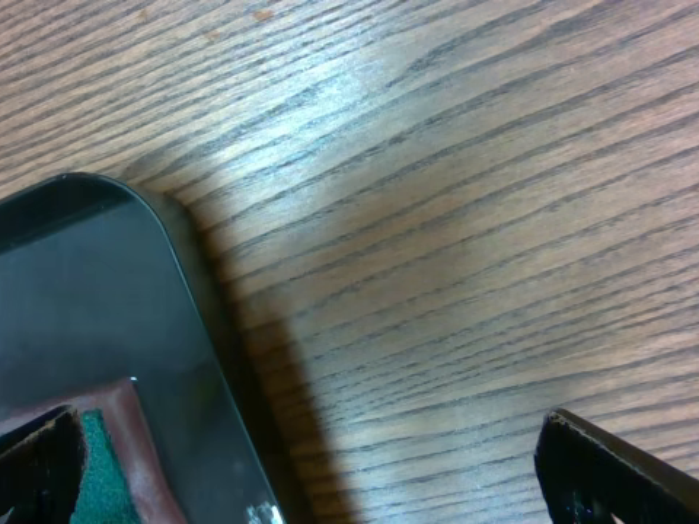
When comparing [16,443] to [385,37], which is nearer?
[16,443]

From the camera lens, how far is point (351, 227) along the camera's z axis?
0.544ft

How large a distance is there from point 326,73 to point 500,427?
0.462 feet

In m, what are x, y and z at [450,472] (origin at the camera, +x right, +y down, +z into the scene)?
(0.038, 0.080, 0.184)

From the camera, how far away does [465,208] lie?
0.164 m

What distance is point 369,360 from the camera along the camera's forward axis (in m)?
0.175

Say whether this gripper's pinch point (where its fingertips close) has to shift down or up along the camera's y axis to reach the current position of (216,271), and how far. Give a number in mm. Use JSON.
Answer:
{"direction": "up", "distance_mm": 31}

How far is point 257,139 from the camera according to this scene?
6.31 inches

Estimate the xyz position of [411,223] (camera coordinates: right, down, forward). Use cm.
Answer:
(2.1, -1.3, 16.5)

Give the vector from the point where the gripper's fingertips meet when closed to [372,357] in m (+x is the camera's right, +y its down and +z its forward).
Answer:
(0.016, 0.000, 0.080)

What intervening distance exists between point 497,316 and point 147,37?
6.09 inches

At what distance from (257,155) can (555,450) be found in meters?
0.123

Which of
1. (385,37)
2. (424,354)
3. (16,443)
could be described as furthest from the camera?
(424,354)

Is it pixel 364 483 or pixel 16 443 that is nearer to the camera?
pixel 16 443

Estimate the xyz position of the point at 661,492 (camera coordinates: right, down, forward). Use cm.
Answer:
(4.2, 3.1, 6.6)

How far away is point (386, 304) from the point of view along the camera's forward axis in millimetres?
171

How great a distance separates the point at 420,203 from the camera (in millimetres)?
164

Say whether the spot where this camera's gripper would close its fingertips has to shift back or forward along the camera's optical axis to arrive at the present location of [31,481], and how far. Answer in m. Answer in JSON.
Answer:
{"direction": "back", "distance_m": 0.021}

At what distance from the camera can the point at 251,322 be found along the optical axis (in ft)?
0.568

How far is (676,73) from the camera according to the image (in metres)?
0.155

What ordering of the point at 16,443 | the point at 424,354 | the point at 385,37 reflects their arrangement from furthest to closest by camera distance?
the point at 424,354 → the point at 385,37 → the point at 16,443

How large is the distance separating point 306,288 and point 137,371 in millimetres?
73

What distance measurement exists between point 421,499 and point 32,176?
0.192 meters

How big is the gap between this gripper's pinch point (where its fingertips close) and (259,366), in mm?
86

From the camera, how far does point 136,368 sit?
0.175 meters

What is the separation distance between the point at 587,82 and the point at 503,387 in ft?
0.351
